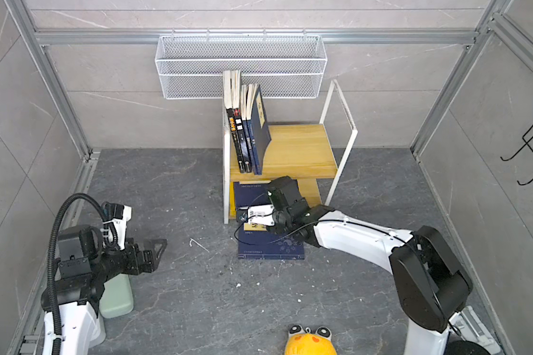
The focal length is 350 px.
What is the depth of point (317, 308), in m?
0.875
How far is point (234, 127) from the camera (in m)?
0.773
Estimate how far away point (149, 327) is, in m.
0.848
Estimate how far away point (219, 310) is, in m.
0.873
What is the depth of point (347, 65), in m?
1.021
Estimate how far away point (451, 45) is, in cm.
98.1
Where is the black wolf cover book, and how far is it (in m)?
(240, 129), 0.777 m
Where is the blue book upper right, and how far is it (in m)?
(248, 91), 0.816 m
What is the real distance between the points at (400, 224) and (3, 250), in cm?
105.6
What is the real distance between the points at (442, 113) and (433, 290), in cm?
81.8
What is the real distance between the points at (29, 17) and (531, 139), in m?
1.245
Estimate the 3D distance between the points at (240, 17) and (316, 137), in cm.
37.7
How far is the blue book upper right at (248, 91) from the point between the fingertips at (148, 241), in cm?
42.0
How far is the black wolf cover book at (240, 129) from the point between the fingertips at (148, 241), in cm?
33.4
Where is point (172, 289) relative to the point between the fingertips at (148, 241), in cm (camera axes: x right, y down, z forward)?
3.7, 14.3, 10.4
